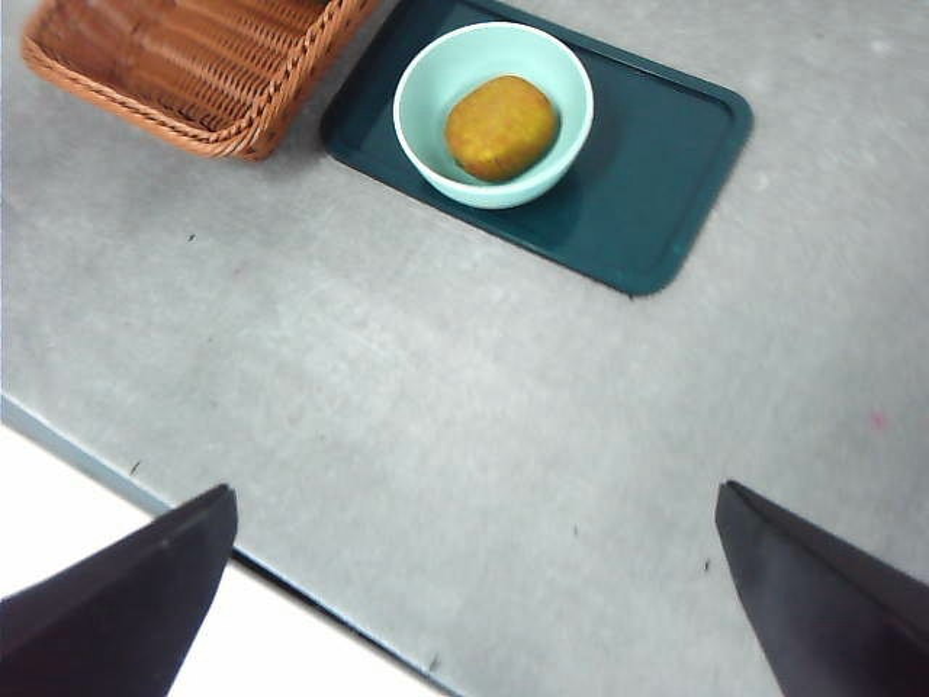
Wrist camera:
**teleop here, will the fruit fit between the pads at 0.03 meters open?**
no

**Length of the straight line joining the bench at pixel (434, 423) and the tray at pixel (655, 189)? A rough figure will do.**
0.21 meters

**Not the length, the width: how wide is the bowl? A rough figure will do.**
0.12 meters

